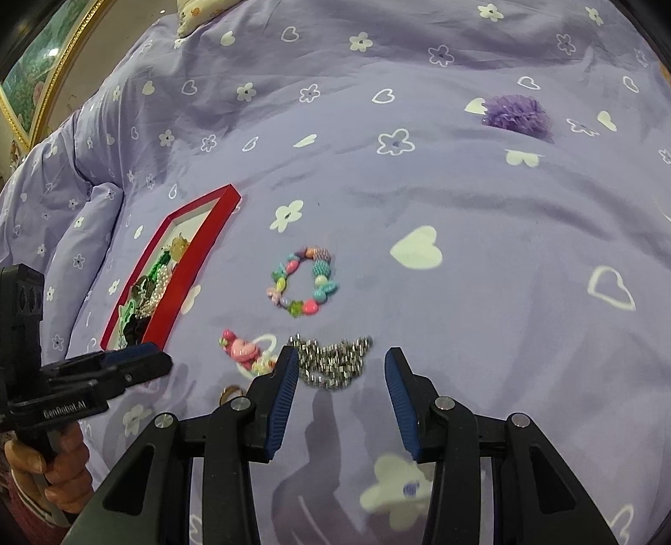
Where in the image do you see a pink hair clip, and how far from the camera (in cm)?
(243, 349), 18.1 cm

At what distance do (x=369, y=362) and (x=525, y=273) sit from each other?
0.363 ft

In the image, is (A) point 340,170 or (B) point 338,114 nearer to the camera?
(A) point 340,170

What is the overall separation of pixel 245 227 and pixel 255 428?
269 millimetres

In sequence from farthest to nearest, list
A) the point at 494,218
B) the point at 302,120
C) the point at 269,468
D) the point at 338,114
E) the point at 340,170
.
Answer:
1. the point at 302,120
2. the point at 338,114
3. the point at 340,170
4. the point at 494,218
5. the point at 269,468

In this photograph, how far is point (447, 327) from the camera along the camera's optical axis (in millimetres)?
139

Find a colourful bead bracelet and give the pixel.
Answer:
(305, 282)

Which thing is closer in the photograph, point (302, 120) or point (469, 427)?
point (469, 427)

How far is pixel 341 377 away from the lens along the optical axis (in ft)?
0.48

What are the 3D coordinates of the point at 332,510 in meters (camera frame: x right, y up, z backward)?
(-0.002, -0.116, -0.091)

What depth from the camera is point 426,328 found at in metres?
0.14

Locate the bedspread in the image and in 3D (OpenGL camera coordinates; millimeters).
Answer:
(419, 183), at (73, 79, -216)

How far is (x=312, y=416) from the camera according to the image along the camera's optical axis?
0.13 m

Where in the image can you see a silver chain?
(333,362)

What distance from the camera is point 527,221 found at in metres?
0.15

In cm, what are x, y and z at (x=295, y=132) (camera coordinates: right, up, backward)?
(-6.3, 22.3, -37.8)

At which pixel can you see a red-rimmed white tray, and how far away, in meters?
(195, 265), 0.297 meters

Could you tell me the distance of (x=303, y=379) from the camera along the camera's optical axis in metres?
0.15

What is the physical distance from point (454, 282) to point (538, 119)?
21.7 cm

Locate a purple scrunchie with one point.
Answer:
(516, 114)

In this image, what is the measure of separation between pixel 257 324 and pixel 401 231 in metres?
0.13

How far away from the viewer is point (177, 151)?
1.653ft

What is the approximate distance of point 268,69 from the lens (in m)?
0.41
